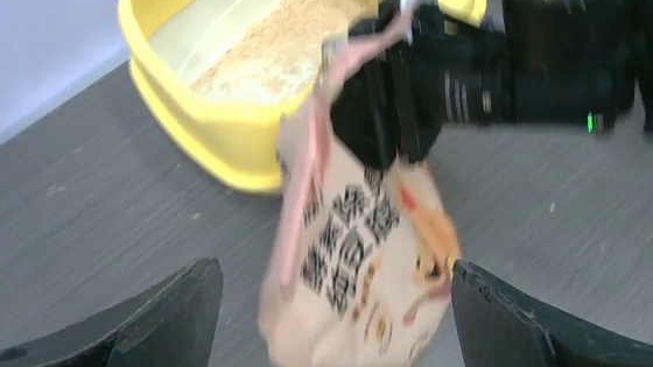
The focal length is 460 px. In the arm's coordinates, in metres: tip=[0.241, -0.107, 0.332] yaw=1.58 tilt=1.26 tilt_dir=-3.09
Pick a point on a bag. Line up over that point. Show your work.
Bag: pixel (357, 288)
Where the gripper would land: (373, 337)
Error right in the image ≈ -0.008 m
Error up in the image ≈ 0.030 m
Image right, in the arm's axes = (cos(yaw), sin(yaw)) = (cos(1.58), sin(1.58)) = (-0.009, 1.000)
Image up, in the arm's axes = (-sin(yaw), cos(yaw)) = (-1.000, -0.009)
Move = error right × image right + error up × image up = -0.008 × (-0.009, 1.000) + 0.030 × (-1.000, -0.009) = (-0.030, -0.008) m
New position = tip + move = (0.241, -0.107) + (-0.030, -0.008) = (0.211, -0.115) m
Length of the move = √((-0.030)² + (-0.008)²) = 0.031 m
Lined up before the move (within 0.02 m)? 0.031 ≥ 0.02, so no
